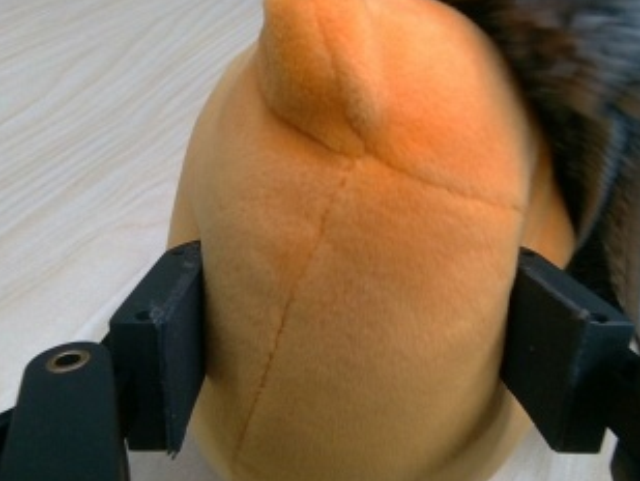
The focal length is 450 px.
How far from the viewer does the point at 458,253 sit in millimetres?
71

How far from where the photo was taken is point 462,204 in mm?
70

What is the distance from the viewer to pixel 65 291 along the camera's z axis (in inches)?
6.99

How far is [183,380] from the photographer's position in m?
0.07

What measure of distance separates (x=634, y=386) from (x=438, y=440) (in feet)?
0.10

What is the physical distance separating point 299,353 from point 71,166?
20.1 centimetres

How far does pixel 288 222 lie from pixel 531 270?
0.05 metres

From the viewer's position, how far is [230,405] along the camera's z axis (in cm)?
8.2

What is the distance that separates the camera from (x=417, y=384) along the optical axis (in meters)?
0.07

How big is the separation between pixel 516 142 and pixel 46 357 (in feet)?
0.27

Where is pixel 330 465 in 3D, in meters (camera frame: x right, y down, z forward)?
(0.002, 0.039, 0.078)

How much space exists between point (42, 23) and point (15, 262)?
21.4 centimetres

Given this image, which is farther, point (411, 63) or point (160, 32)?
point (160, 32)

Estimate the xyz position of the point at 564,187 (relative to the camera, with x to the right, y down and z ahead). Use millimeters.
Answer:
(53, -11, 98)

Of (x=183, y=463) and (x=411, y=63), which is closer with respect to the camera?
(x=411, y=63)

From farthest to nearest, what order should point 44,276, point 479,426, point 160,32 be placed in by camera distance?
point 160,32
point 44,276
point 479,426

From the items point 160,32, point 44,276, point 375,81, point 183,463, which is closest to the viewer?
point 375,81

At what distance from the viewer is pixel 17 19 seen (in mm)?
306

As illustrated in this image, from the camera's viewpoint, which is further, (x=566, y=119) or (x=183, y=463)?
(x=183, y=463)

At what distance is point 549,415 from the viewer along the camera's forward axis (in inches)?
2.97

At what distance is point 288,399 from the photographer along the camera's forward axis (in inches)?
2.98

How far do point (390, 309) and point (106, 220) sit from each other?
6.83 inches

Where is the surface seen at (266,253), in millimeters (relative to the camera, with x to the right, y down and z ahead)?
(-9, 2, 73)
